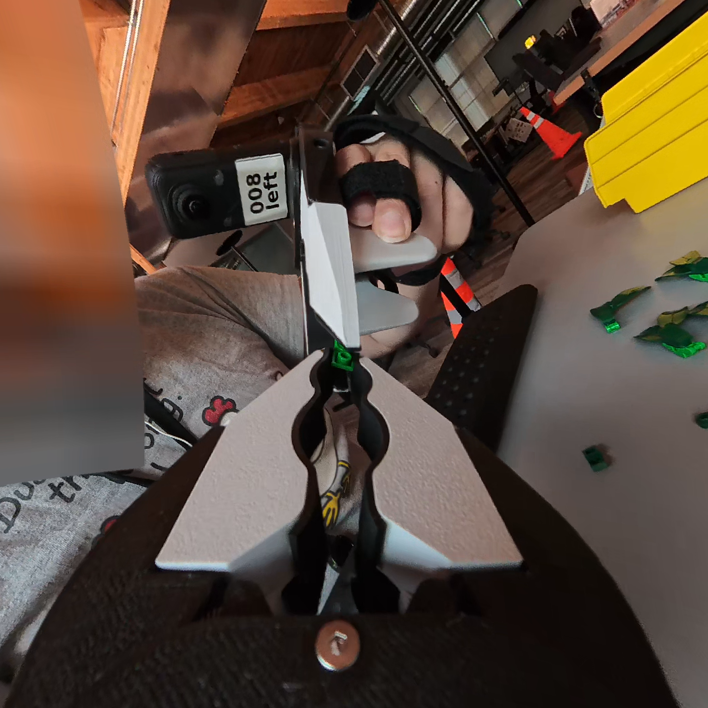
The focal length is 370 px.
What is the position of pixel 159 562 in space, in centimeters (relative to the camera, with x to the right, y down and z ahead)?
(-3.4, 3.6, 6.0)

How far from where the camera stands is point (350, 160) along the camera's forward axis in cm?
19.5

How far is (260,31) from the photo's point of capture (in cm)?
470.1

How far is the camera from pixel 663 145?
0.384 metres

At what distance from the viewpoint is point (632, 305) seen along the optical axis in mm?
311

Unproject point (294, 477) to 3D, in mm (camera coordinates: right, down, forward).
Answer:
(-13, 27, 78)

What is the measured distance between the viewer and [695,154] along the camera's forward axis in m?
0.379

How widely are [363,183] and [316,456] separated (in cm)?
27.9

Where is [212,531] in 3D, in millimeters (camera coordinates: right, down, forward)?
(-27, 33, 66)

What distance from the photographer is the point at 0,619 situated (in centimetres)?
21.5

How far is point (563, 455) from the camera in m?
0.236

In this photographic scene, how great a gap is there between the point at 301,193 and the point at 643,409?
0.230 m

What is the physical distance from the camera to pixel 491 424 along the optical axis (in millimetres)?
294

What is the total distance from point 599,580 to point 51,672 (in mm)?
83

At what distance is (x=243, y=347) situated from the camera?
1.301 feet

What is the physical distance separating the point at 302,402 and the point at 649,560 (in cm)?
17.2
